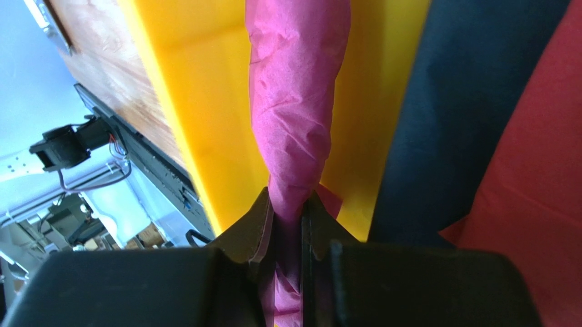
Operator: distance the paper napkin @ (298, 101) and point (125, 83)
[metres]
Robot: Estimated: 0.404 m.
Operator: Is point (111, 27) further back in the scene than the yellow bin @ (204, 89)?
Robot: yes
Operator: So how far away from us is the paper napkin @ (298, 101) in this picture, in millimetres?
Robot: Looks like 85 mm.
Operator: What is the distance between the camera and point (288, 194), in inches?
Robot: 3.9 in, roughly.
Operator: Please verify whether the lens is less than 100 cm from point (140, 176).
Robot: yes
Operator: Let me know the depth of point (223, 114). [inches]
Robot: It's 4.7 in away.
